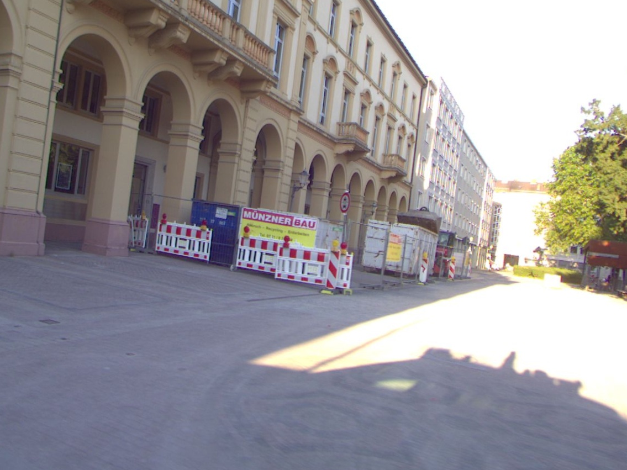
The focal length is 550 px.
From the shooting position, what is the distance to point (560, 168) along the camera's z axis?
84271 millimetres

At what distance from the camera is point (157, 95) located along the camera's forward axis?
2259 cm

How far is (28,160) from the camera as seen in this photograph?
12393 mm

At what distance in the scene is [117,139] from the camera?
15.4m

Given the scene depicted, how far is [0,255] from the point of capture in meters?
11.4

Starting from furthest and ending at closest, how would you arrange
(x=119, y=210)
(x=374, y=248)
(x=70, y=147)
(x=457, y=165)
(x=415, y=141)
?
(x=457, y=165) > (x=415, y=141) > (x=374, y=248) > (x=70, y=147) > (x=119, y=210)

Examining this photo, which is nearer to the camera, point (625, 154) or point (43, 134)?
point (43, 134)

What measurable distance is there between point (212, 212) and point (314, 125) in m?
13.0

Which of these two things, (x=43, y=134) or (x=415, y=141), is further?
(x=415, y=141)

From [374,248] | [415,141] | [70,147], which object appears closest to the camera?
[70,147]

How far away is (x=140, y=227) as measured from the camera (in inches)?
741

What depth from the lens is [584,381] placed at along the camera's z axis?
725 centimetres

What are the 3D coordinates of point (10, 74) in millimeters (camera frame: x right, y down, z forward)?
(-7002, -3592, 11830)

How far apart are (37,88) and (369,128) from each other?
2783 centimetres

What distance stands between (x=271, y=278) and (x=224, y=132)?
8.04 metres

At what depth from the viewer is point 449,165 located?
203ft

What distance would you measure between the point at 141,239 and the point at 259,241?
478 cm

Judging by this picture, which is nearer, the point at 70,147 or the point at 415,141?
the point at 70,147

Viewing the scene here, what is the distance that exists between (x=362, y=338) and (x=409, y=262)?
65.5 feet

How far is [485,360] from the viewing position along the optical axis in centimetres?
765

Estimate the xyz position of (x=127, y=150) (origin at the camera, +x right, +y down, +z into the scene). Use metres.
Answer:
(-5.52, -2.42, 15.60)

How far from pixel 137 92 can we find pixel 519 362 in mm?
12567

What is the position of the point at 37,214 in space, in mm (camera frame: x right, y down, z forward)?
(-6794, -486, 12697)
